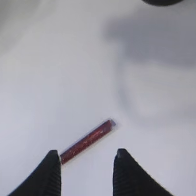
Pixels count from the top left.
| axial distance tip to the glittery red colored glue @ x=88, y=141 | 16.2 cm |
